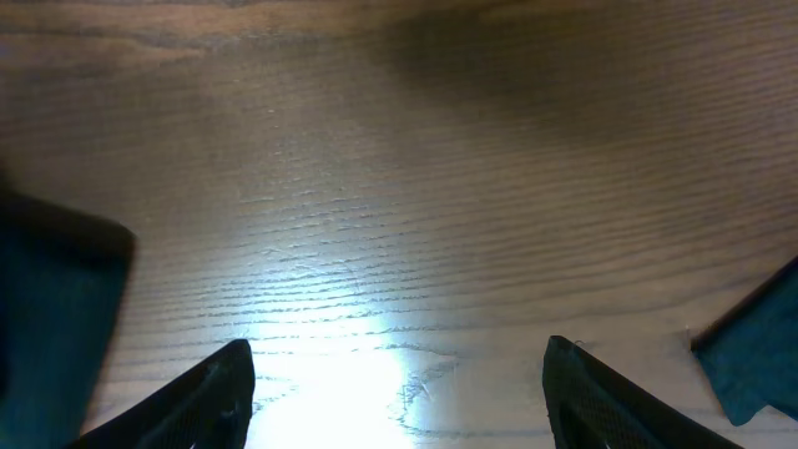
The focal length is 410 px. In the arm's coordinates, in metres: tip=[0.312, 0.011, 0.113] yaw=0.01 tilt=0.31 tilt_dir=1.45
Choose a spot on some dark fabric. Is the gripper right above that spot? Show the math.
Dark fabric: pixel (746, 351)
Going straight down, the gripper lands at: (387, 259)
Gap right in the picture ≈ 0.203 m
Gap up in the picture ≈ -0.053 m
Picture right, in the arm's axes = (cos(yaw), sin(yaw)) = (cos(0.01), sin(0.01)) = (1.000, 0.010)
Picture up, in the arm's axes = (-sin(yaw), cos(yaw)) = (-0.010, 1.000)
Move = gap right × picture right + gap up × picture up = 0.203 × (1.000, 0.010) + (-0.053) × (-0.010, 1.000) = (0.204, -0.051) m
New position = tip + move = (0.312, 0.011) + (0.204, -0.051) = (0.516, -0.040) m
Length of the move = √(0.204² + (-0.051)²) = 0.210 m
Lined up (within 0.02 m)? 0.210 ≥ 0.02, so no
